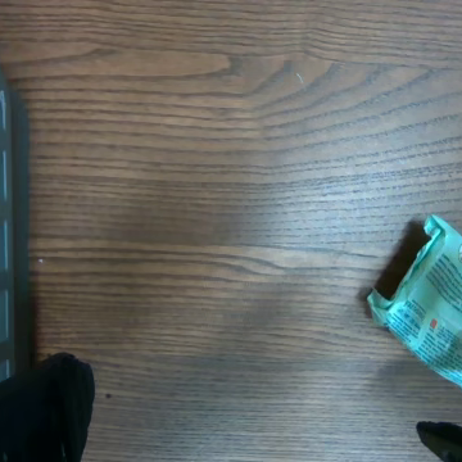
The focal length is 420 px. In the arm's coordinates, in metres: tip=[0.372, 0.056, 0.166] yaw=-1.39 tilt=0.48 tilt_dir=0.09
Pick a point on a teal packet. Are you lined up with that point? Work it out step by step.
Teal packet: at (458, 309)
Going straight down, the gripper lands at: (270, 291)
Offset right in the picture ≈ 0.112 m
Offset up in the picture ≈ -0.008 m
Picture right, in the arm's axes = (cos(yaw), sin(yaw)) = (cos(-1.39), sin(-1.39)) = (0.180, -0.984)
Picture up, in the arm's axes = (-sin(yaw), cos(yaw)) = (0.984, 0.180)
Move = offset right × picture right + offset up × picture up = 0.112 × (0.180, -0.984) + (-0.008) × (0.984, 0.180) = (0.012, -0.112) m
Goal = tip + move = (0.372, 0.056) + (0.012, -0.112) = (0.384, -0.056) m
Length of the move = √(0.012² + (-0.112)²) = 0.113 m
Lined up (within 0.02 m)? 0.113 ≥ 0.02, so no
